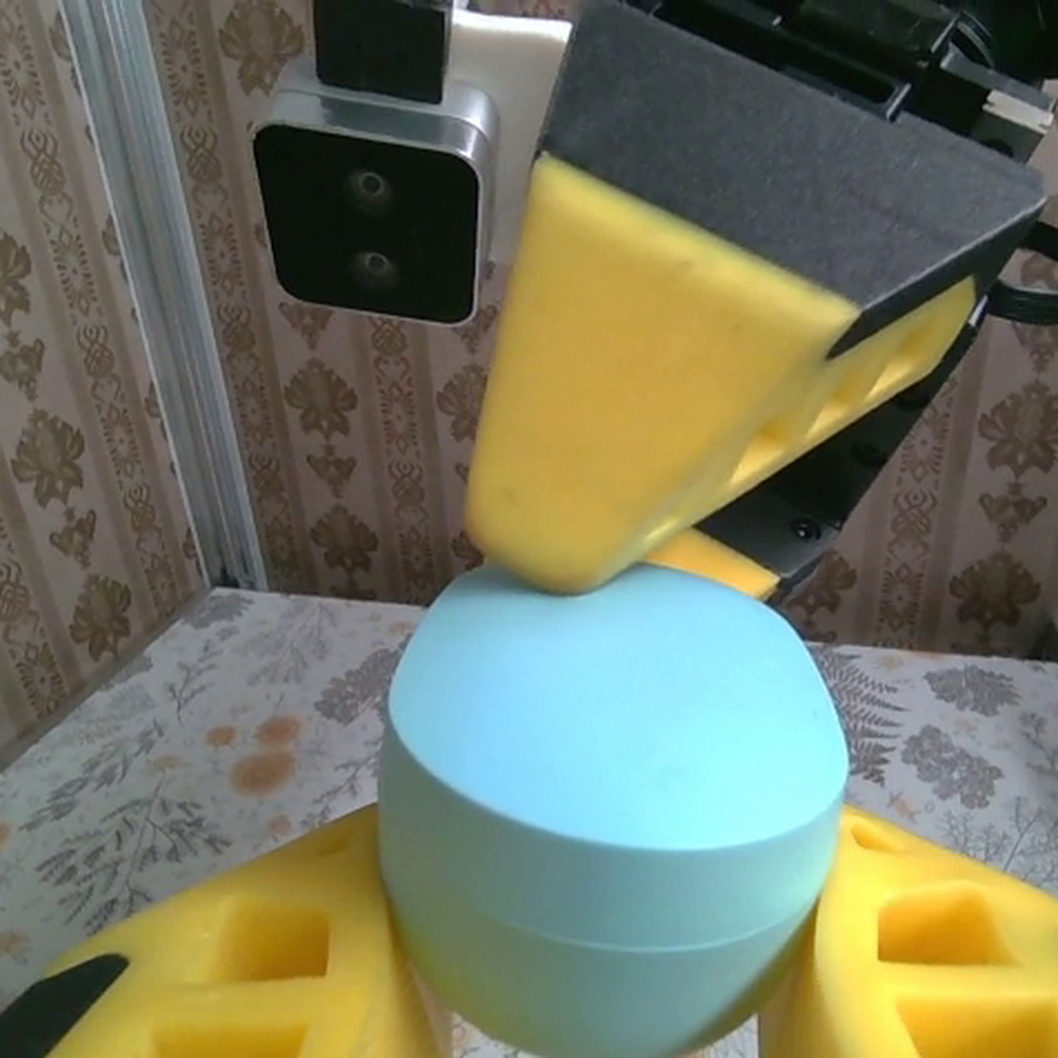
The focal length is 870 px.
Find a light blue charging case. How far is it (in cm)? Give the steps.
Pixel: (612, 779)
Edge pixels: (380, 783), (832, 843)
Size in the image = √((832 − 380)² + (843 − 783)²) = 456 px
Real size ≈ 3.4 cm
Distance from the camera = focal length × real size ÷ size in the image = 870 × 3.4 ÷ 456 = 6.5 cm
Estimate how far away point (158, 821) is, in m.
0.518
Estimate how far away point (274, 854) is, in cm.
7.5
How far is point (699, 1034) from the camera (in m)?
0.064
